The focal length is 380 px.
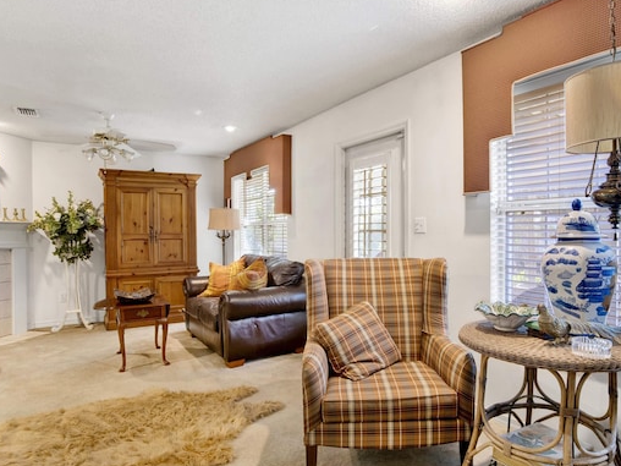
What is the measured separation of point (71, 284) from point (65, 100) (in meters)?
2.66

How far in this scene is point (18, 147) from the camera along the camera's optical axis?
5.05 metres

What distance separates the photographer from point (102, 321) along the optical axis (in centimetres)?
541

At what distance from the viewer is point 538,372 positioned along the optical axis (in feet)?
6.72

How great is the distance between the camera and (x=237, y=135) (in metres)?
4.98

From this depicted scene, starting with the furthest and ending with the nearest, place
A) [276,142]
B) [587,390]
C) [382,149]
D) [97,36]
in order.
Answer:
[276,142], [382,149], [97,36], [587,390]

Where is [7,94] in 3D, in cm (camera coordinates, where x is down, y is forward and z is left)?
(-120, 357, 261)

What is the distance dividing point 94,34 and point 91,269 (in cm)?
382

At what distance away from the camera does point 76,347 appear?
13.7 ft

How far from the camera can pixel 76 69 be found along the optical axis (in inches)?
119

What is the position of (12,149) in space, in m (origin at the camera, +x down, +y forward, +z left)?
(-1.00, 4.98, 3.60)

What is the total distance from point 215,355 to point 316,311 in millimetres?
1974

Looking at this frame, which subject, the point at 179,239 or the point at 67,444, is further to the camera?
the point at 179,239

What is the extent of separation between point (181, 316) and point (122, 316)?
189 centimetres

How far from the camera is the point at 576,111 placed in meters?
1.39

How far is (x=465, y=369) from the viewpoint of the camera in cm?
169

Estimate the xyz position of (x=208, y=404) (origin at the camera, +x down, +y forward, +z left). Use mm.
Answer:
(1151, 2596, 677)

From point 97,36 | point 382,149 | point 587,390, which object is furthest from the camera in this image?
point 382,149

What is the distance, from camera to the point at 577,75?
137 centimetres

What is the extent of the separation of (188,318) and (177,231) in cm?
145

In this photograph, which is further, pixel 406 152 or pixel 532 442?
pixel 406 152

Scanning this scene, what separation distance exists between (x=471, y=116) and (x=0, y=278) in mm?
5426

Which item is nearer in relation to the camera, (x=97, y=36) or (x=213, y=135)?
(x=97, y=36)
